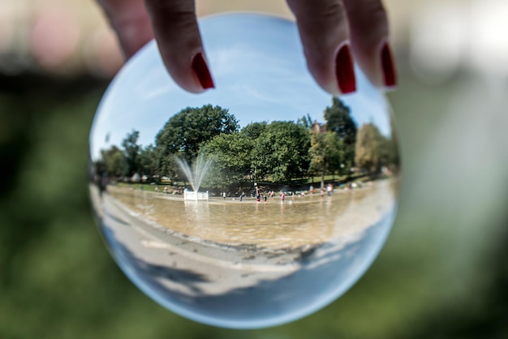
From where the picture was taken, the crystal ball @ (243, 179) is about 216 mm away.
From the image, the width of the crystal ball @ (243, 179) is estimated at 80 mm.
